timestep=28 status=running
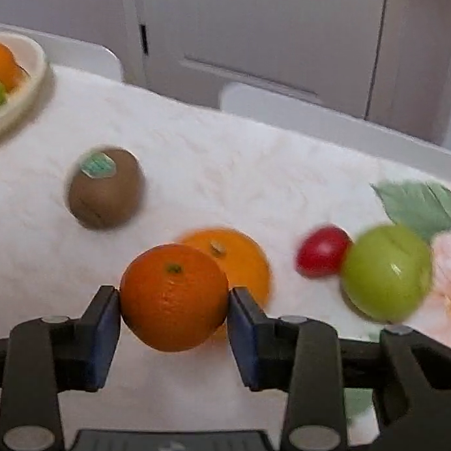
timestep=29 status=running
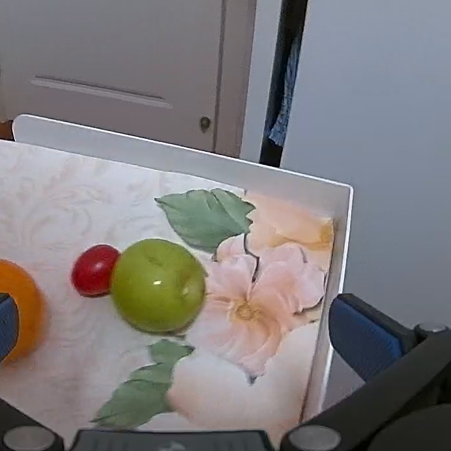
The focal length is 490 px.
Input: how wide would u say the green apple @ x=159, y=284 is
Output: Around 5.4 centimeters.
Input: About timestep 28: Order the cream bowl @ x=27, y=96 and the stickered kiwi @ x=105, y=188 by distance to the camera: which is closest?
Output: The stickered kiwi.
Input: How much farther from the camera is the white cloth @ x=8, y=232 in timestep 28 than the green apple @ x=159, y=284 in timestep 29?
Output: 6.9 centimeters.
